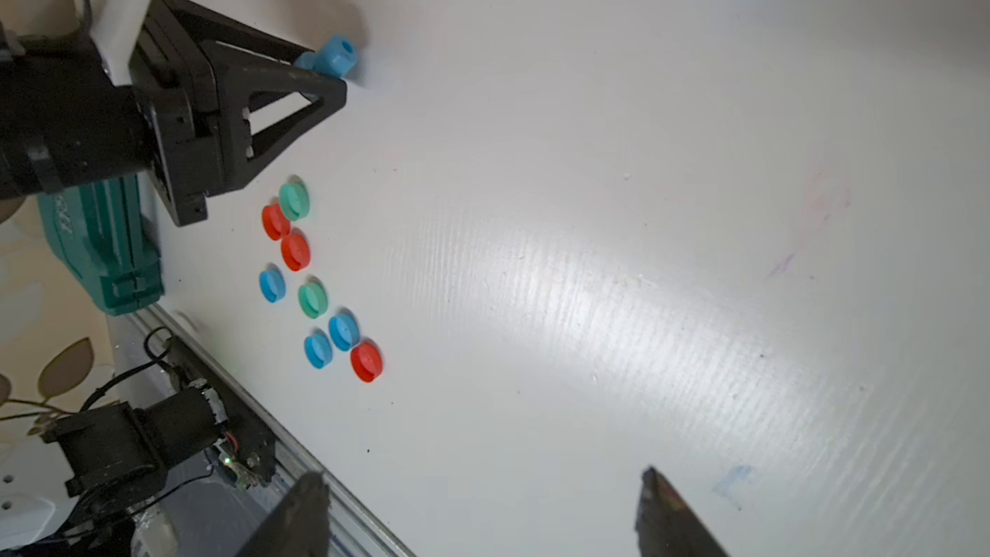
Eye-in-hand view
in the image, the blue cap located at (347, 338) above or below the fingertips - above
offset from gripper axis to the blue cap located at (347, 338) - 98 millimeters to the left; 121 millimeters down
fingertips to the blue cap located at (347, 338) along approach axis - 206 millimeters
